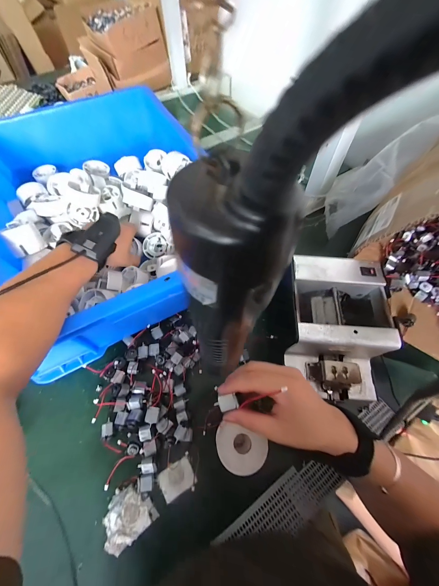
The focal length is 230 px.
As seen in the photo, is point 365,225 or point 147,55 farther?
point 147,55

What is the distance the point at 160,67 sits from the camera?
0.81 meters

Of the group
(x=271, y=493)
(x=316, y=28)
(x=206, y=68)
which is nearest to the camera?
(x=271, y=493)

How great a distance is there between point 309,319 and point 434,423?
698mm

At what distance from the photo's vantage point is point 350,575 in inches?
15.23

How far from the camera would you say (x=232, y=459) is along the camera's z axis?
284mm

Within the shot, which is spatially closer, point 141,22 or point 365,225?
point 365,225

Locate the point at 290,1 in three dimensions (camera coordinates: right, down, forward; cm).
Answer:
(21.9, -90.2, 71.8)

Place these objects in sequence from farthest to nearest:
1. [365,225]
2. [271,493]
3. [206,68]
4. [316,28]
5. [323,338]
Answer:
1. [206,68]
2. [316,28]
3. [365,225]
4. [271,493]
5. [323,338]

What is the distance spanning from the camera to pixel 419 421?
0.69 metres

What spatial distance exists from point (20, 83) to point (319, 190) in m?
1.40

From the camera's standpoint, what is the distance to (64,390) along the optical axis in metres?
0.37

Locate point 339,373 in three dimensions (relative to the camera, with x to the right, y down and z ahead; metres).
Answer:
(0.152, 0.102, 0.294)

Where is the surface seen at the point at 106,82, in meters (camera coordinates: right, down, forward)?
(-0.372, -0.691, 0.761)

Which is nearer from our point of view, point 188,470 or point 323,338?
point 323,338

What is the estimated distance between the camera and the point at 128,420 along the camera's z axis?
1.106 ft

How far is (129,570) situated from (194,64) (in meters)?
1.37

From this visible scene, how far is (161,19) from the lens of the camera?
74.4 centimetres

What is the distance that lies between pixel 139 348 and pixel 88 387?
9.7 centimetres

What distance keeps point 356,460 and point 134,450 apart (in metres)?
0.27

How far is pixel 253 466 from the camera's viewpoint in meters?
0.28

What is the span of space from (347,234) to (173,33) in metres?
0.85

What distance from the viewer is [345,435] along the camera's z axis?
0.22 metres
